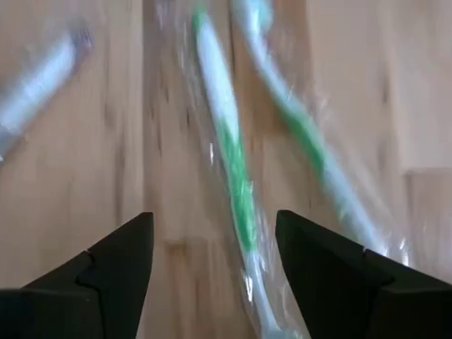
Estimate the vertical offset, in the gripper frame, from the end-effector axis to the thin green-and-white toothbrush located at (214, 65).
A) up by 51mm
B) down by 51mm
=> A) up by 51mm
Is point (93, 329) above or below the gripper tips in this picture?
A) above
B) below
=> B) below
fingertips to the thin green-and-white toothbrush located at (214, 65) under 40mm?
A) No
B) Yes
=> A) No
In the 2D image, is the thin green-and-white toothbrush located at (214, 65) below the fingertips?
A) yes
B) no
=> B) no
